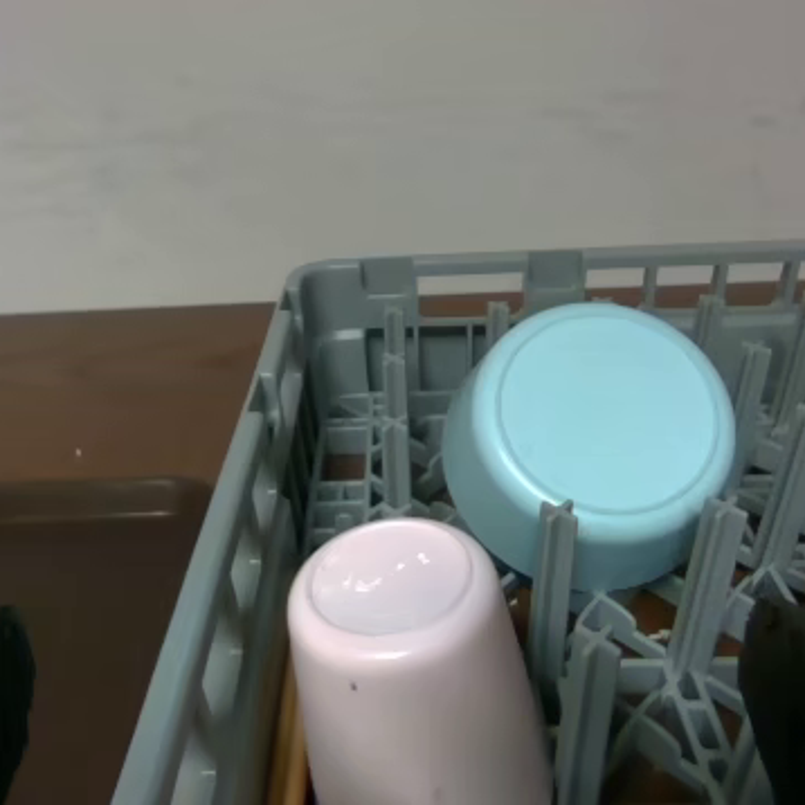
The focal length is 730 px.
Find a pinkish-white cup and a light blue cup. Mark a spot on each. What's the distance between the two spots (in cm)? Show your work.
Pinkish-white cup: pixel (417, 704), depth ≈ 17.1 cm
Light blue cup: pixel (588, 421), depth ≈ 26.7 cm
Offset in the image plane ≈ 9.4 cm
Depth offset = 26.7 − 17.1 = 9.6 cm
Straight-line distance = √(offset in the image plane² + depth offset²) = √(9.4² + 9.6²) = 13.4 cm
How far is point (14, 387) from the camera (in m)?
0.515
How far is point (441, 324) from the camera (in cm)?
41.8
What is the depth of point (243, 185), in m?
0.570
